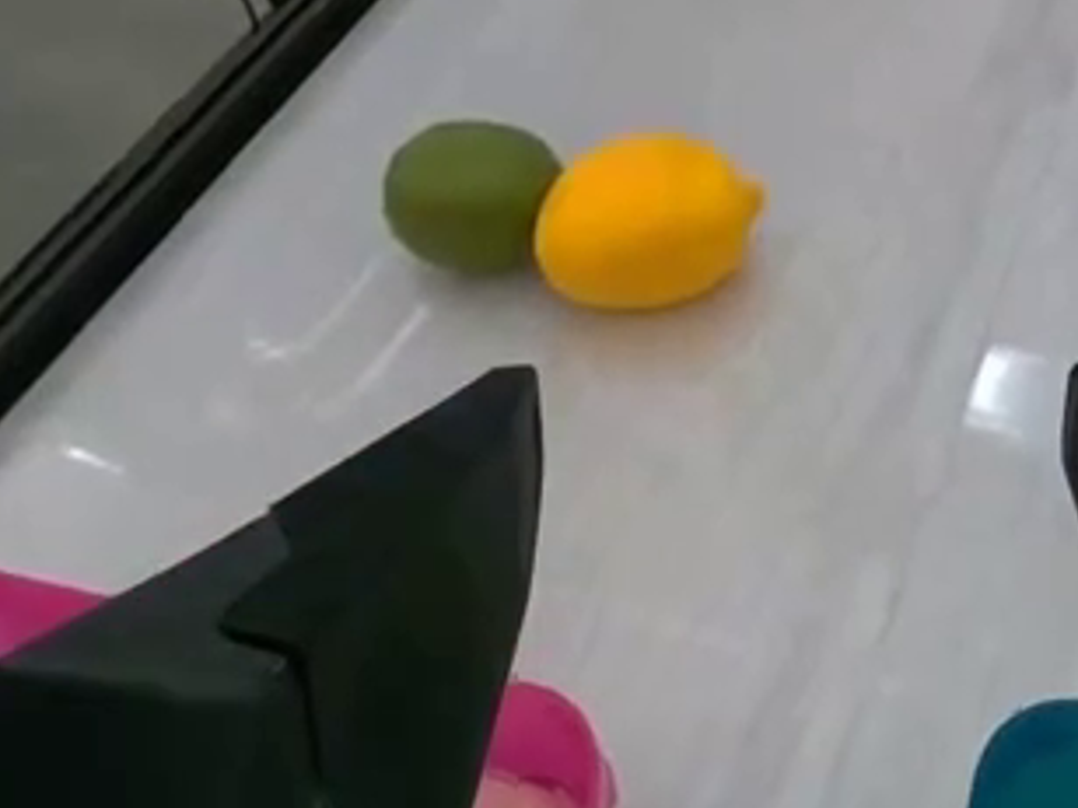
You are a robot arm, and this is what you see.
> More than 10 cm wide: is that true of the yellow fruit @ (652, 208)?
no
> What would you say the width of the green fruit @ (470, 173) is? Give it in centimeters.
4.9 cm
